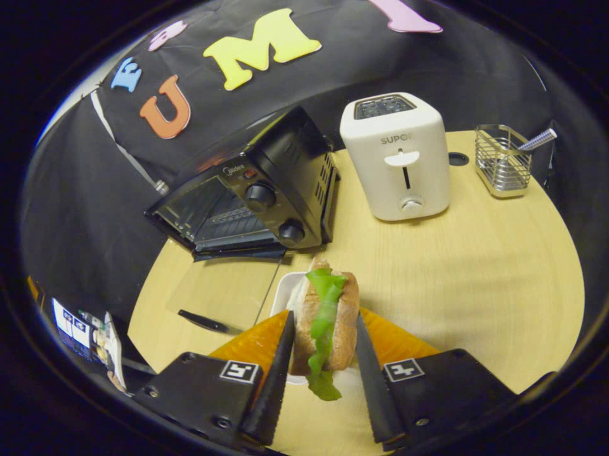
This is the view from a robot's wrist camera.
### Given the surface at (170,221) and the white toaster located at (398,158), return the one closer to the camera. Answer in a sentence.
From the camera's viewpoint, the closer of the surface at (170,221) and the white toaster located at (398,158) is the white toaster located at (398,158).

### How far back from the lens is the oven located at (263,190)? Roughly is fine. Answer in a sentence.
The oven located at (263,190) lies at roughly 22cm from the camera.

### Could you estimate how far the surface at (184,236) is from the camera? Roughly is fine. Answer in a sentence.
The distance between the lens and the surface at (184,236) is 39cm.

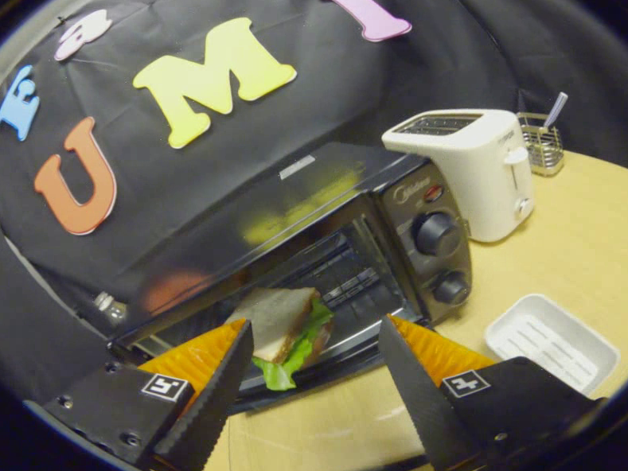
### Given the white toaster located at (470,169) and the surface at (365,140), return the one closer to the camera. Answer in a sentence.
From the camera's viewpoint, the closer of the white toaster located at (470,169) and the surface at (365,140) is the white toaster located at (470,169).

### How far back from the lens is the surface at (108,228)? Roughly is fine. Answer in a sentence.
The surface at (108,228) lies at roughly 53cm from the camera.

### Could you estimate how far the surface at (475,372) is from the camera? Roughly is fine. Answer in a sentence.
The distance between the lens and the surface at (475,372) is 7cm.

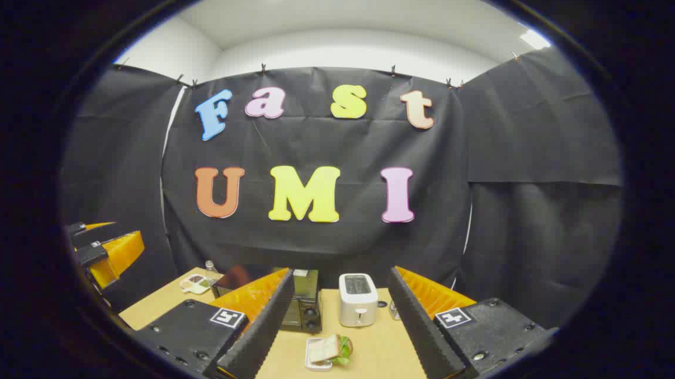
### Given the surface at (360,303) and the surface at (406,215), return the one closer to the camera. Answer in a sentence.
From the camera's viewpoint, the closer of the surface at (360,303) and the surface at (406,215) is the surface at (360,303).

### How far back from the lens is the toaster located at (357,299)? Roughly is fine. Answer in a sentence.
The toaster located at (357,299) lies at roughly 50cm from the camera.

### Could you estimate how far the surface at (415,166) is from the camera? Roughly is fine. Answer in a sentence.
The distance between the lens and the surface at (415,166) is 89cm.

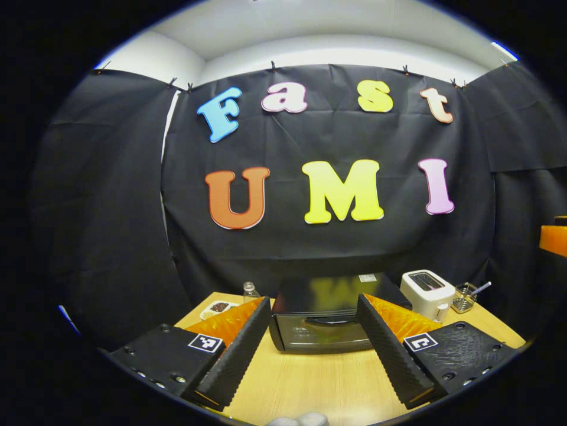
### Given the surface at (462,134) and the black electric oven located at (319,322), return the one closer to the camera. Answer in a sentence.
From the camera's viewpoint, the closer of the surface at (462,134) and the black electric oven located at (319,322) is the black electric oven located at (319,322).

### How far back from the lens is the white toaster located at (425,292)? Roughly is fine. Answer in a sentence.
The white toaster located at (425,292) lies at roughly 34cm from the camera.

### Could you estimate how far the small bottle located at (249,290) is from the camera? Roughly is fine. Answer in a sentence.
The distance between the lens and the small bottle located at (249,290) is 47cm.

